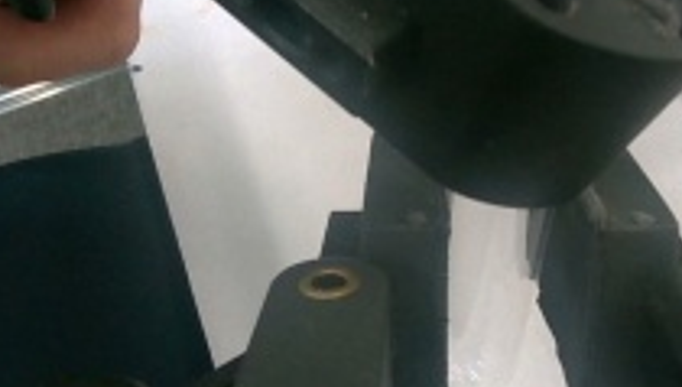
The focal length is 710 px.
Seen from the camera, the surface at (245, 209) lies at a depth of twenty-three centimetres.
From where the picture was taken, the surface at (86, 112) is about one hundred twenty-nine centimetres away.
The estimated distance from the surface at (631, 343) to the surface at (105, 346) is twenty-two centimetres.
